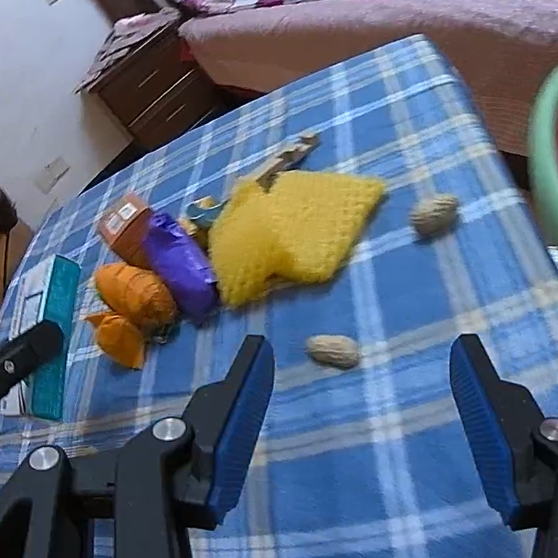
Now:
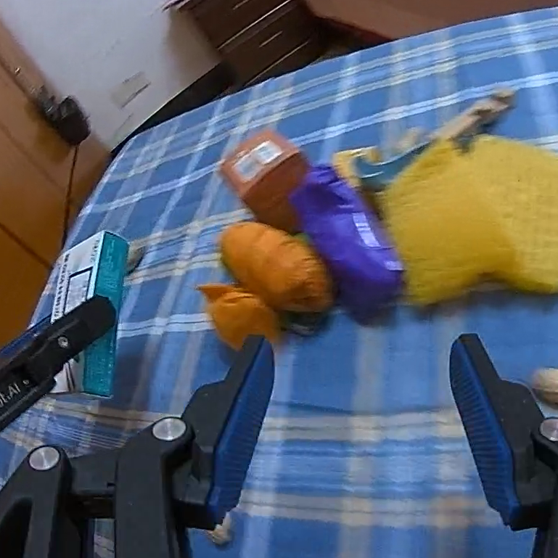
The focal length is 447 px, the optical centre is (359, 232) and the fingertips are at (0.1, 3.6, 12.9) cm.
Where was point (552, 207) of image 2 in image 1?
[325, 216]
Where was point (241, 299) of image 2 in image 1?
[112, 320]
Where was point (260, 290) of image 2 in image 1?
[125, 312]
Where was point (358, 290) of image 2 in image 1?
[189, 302]
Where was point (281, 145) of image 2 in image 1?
[137, 203]
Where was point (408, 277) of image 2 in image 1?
[221, 286]
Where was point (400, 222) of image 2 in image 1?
[216, 248]
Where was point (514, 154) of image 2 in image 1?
[301, 182]
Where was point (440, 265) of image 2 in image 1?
[240, 274]
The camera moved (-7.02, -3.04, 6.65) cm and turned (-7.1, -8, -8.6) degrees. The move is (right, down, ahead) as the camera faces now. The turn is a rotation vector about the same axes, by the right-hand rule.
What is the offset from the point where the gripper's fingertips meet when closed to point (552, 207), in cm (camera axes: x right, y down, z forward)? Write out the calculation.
In image 1: (325, 216)
Lens distortion: too large to triangulate
Estimated depth ≈ 19.4 cm
Right of the camera ≈ 9.0 cm
Down from the camera ≈ -1.2 cm
From the fingertips = (right, down, depth) - fingertips = (9.0, -1.2, 19.4) - (0.1, 3.6, 12.9) = (8.9, -4.8, 6.5) cm
Between the fingers? no
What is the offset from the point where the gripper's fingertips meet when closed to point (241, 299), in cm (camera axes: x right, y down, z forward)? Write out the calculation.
In image 1: (112, 320)
Lens distortion: too large to triangulate
Estimated depth ≈ 21.5 cm
Right of the camera ≈ -5.9 cm
Down from the camera ≈ 3.3 cm
From the fingertips = (right, down, depth) - fingertips = (-5.9, 3.3, 21.5) - (0.1, 3.6, 12.9) = (-6.0, -0.3, 8.6) cm
Between the fingers? no
